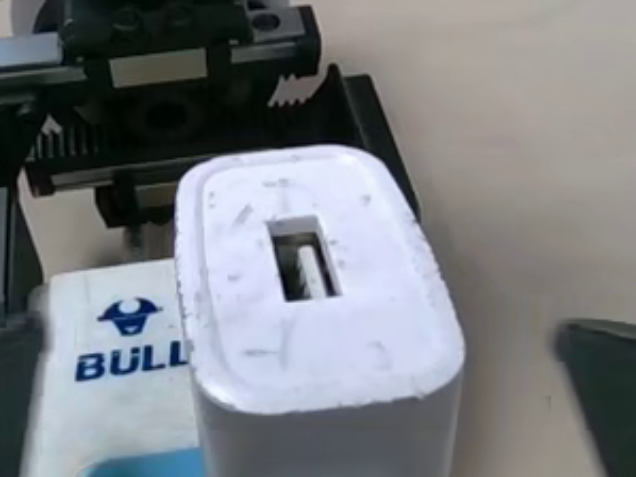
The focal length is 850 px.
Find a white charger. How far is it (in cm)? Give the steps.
Pixel: (320, 390)
Edges: (202, 435), (455, 403)
Apparent size = sqrt((455 - 202)**2 + (435 - 403)**2) = 255 px
Real size ~ 2.2 cm
Depth = focal length * real size / apparent size = 850 * 2.2 / 255 = 7.3 cm
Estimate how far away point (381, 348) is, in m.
0.072
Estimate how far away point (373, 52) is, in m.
0.287
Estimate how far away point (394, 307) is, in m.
0.075
